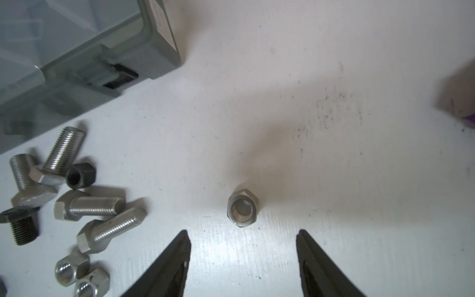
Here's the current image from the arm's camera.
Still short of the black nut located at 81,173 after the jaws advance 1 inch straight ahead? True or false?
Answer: True.
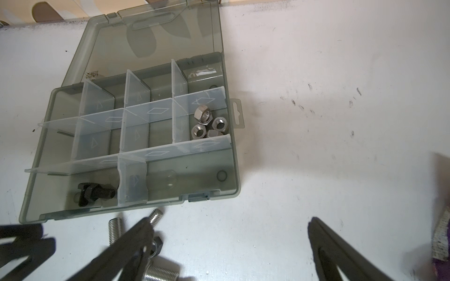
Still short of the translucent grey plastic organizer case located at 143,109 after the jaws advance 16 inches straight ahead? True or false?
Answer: False.
